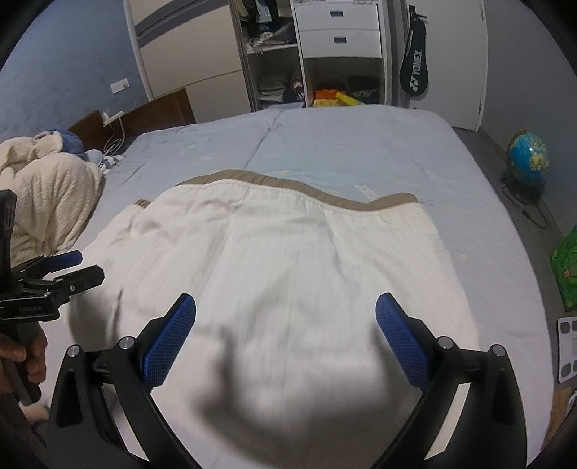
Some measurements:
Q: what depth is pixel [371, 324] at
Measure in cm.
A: Roughly 13.8 centimetres from the viewpoint.
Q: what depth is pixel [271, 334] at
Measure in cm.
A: Roughly 13.8 centimetres from the viewpoint.
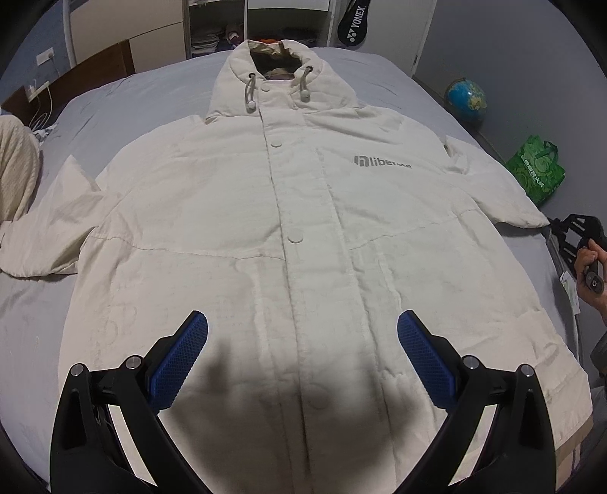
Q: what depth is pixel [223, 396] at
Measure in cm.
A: Roughly 12.7 centimetres from the viewpoint.
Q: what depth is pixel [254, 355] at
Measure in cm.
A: Roughly 14.7 centimetres from the viewpoint.
